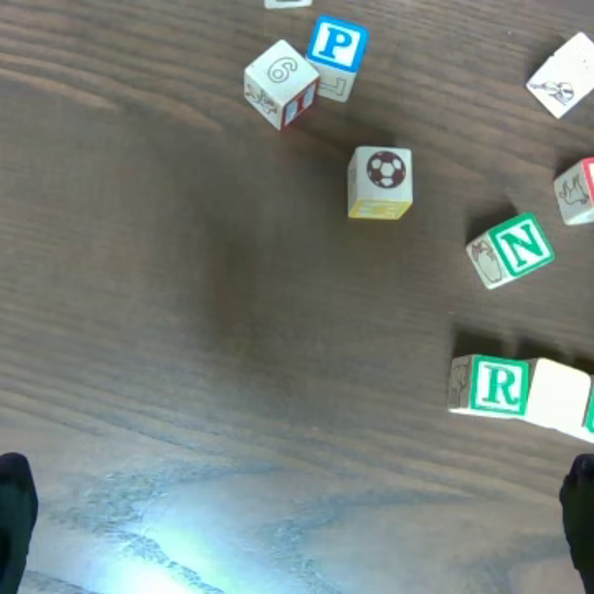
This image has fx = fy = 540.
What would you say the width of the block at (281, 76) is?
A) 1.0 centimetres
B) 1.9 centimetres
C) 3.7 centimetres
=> C
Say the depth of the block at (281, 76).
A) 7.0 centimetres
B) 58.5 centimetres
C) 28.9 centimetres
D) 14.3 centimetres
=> C
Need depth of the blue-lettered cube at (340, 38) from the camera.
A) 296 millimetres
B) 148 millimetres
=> A
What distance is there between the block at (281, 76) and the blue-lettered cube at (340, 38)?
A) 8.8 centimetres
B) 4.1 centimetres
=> B
